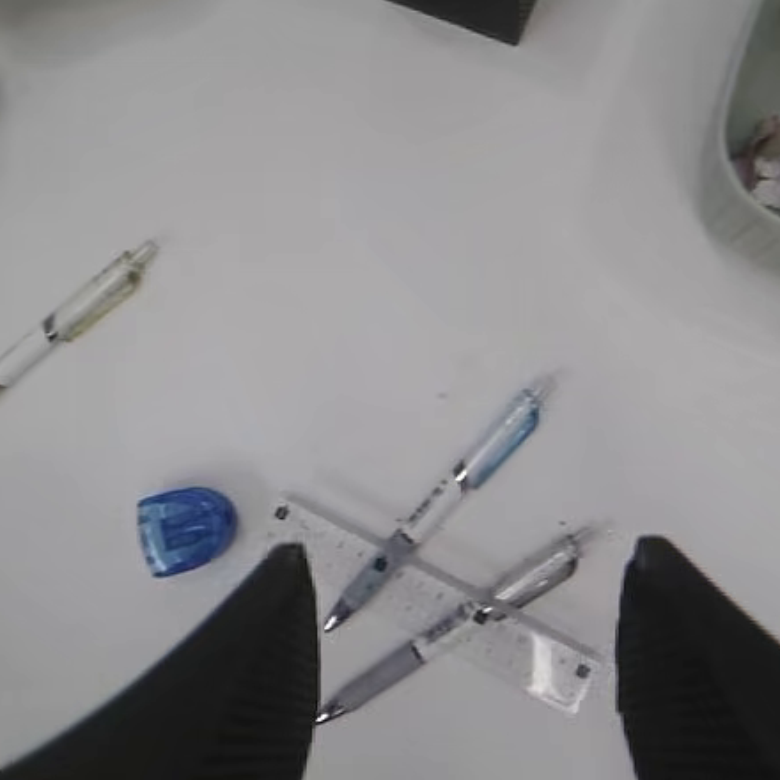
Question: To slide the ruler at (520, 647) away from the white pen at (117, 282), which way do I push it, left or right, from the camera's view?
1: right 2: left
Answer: 1

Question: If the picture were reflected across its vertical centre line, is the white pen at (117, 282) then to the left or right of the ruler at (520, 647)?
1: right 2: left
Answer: 1

